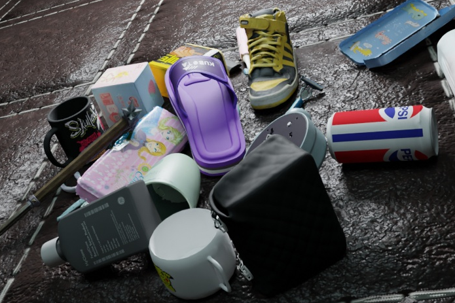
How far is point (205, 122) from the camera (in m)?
0.920
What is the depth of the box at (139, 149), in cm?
93.9
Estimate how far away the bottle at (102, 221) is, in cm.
78.5
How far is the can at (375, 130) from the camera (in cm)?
79.3
